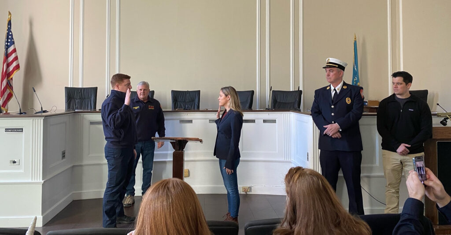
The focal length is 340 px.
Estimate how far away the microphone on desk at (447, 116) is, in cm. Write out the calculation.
Opposite edges: (438, 103), (443, 125)
True size ≈ 21.8 cm
Apparent size = √((443 − 438)² + (125 − 103)²) = 23 px
Depth = focal length × true size ÷ apparent size = 340 × 21.8 ÷ 23 = 322.3 cm
